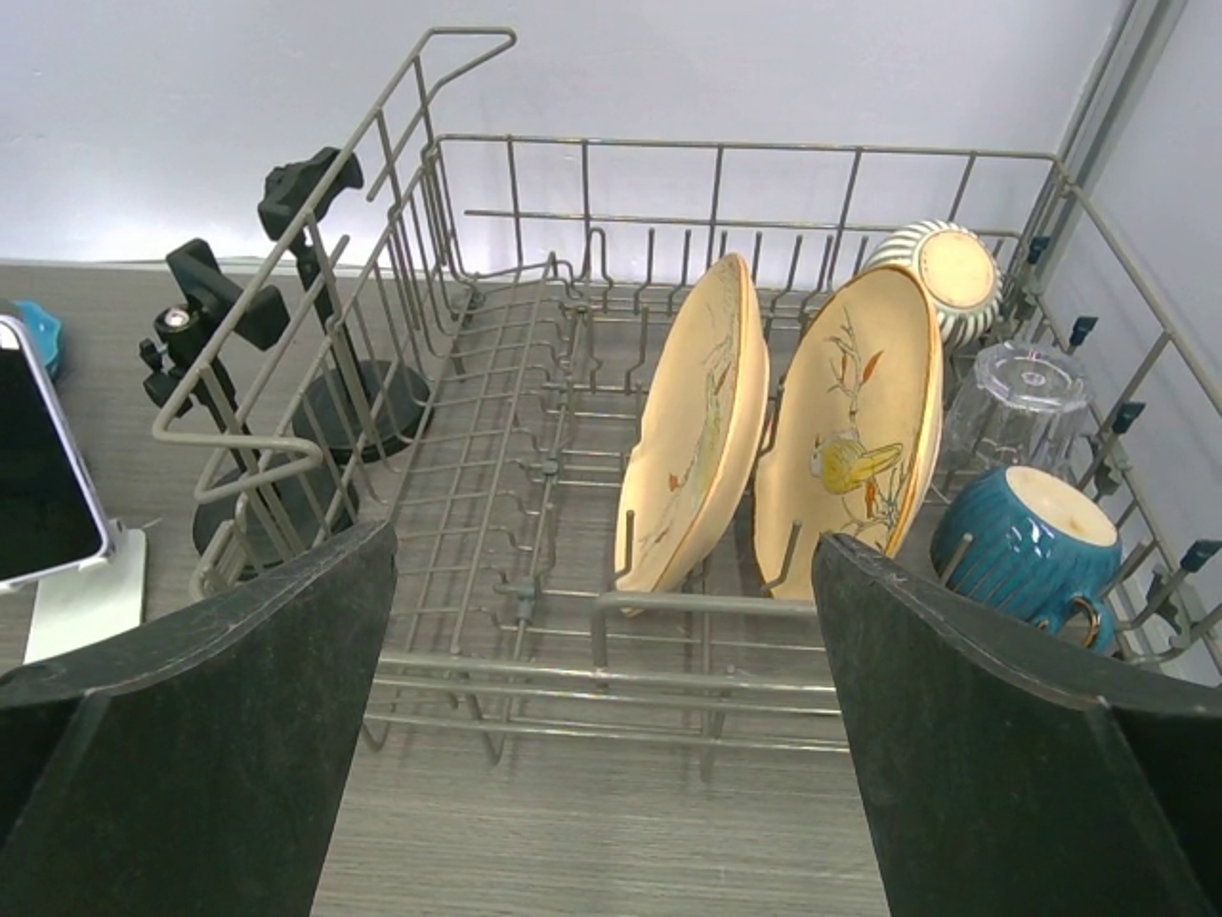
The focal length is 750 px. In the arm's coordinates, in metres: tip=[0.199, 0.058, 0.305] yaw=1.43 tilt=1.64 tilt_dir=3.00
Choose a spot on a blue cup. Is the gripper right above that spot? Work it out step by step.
Blue cup: at (1041, 554)
Where the gripper would land: (625, 916)
Gap right in the picture ≈ 0.210 m
Gap up in the picture ≈ 0.131 m
Picture right, in the arm's axes = (cos(yaw), sin(yaw)) = (cos(1.43), sin(1.43)) = (0.140, 0.990)
Picture up, in the arm's axes = (-sin(yaw), cos(yaw)) = (-0.990, 0.140)
Move = gap right * picture right + gap up * picture up = 0.210 * (0.140, 0.990) + 0.131 * (-0.990, 0.140) = (-0.100, 0.226) m
Target = tip + move = (0.199, 0.058) + (-0.100, 0.226) = (0.099, 0.284) m
Length of the move = sqrt((-0.100)^2 + 0.226^2) = 0.247 m
Lined up (within 0.02 m)? 0.247 >= 0.02, so no
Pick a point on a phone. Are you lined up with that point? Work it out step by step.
Phone: at (52, 520)
Where the gripper would land: (625, 916)
Gap right in the picture ≈ -0.331 m
Gap up in the picture ≈ 0.183 m
Picture right, in the arm's axes = (cos(yaw), sin(yaw)) = (cos(1.43), sin(1.43)) = (0.140, 0.990)
Picture up, in the arm's axes = (-sin(yaw), cos(yaw)) = (-0.990, 0.140)
Move = gap right * picture right + gap up * picture up = -0.331 * (0.140, 0.990) + 0.183 * (-0.990, 0.140) = (-0.228, -0.302) m
Target = tip + move = (0.199, 0.058) + (-0.228, -0.302) = (-0.029, -0.244) m
Length of the move = sqrt((-0.228)^2 + (-0.302)^2) = 0.378 m
Lined up (within 0.02 m)? 0.378 >= 0.02, so no
